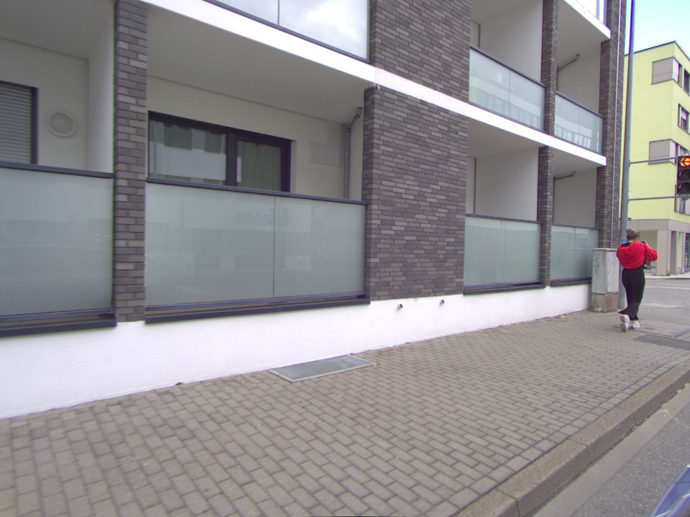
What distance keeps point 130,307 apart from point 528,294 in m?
6.73

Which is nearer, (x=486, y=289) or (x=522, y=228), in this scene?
(x=486, y=289)

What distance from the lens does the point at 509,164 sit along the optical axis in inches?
353

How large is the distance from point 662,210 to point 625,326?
29533 mm

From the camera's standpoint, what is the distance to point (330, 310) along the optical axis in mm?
5095

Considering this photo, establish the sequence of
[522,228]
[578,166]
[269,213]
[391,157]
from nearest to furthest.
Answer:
[269,213]
[391,157]
[522,228]
[578,166]

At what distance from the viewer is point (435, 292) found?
6.27 metres

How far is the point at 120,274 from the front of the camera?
12.2 feet

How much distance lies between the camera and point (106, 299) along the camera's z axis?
3763 millimetres

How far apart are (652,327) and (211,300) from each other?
24.5ft

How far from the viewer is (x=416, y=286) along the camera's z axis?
19.6 ft

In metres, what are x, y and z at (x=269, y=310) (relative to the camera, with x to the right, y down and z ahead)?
(-0.79, 0.53, 4.55)

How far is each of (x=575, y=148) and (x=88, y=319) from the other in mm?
9147

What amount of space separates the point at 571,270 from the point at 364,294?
6.35 metres

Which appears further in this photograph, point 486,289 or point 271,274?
point 486,289

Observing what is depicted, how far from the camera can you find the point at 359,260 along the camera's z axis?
5.46m

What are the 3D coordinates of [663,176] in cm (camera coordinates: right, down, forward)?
(2296, -567, 3014)

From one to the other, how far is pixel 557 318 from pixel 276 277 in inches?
235

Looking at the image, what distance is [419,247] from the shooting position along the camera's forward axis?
5.98 metres

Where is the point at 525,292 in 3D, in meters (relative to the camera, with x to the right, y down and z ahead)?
(3.36, 0.61, 7.85)

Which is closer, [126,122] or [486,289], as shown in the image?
[126,122]

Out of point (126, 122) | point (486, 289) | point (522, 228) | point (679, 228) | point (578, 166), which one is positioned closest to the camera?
point (126, 122)

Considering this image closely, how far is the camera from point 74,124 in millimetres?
4874
